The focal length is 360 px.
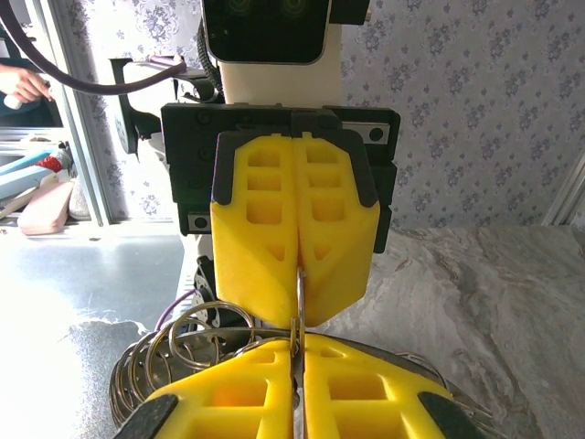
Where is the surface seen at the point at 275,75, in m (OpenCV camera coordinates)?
(-0.008, -0.061, 0.151)

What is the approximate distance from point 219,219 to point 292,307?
0.102 feet

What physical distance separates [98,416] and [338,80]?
44.4cm

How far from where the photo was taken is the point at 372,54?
0.607 metres

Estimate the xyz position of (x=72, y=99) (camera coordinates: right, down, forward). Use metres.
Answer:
(-0.357, -0.195, 0.571)

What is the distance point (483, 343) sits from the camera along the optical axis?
20.20 inches

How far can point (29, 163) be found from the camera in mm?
803

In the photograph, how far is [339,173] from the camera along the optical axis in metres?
0.116

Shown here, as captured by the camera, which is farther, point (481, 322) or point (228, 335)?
point (481, 322)

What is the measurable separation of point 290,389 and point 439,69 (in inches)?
27.36

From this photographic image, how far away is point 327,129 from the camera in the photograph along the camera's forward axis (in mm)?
133

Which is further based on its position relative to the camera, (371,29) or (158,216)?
(158,216)

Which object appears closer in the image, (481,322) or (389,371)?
(389,371)

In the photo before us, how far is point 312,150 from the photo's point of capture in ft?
0.407

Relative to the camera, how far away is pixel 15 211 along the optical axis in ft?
2.345

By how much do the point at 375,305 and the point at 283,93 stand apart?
46.7 cm

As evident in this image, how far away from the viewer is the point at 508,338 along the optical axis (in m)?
0.522
